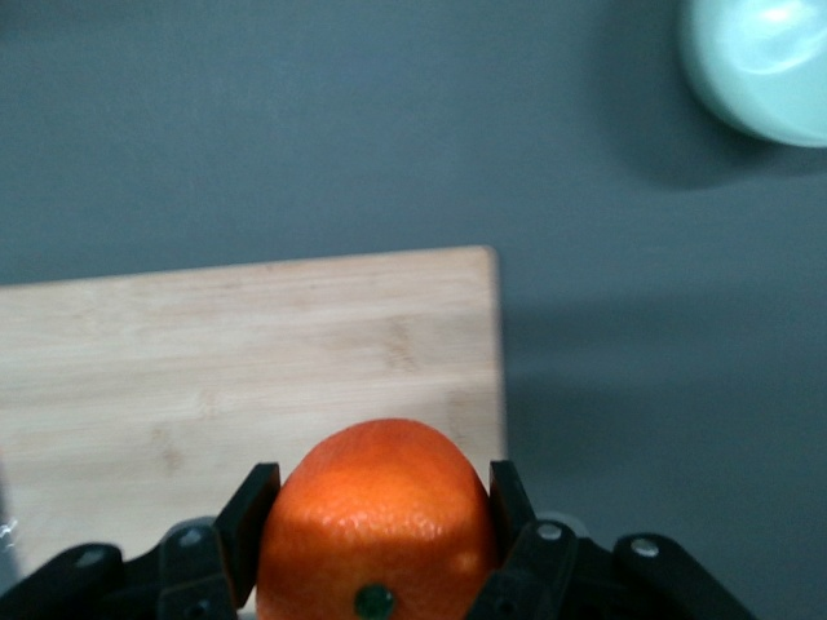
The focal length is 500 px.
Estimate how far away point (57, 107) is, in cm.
28.0
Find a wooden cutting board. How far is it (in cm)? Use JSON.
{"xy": [150, 386], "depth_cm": 30.6}
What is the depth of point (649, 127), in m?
0.282
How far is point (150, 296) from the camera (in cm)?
29.3
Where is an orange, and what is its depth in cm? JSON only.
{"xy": [380, 528], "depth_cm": 11.8}
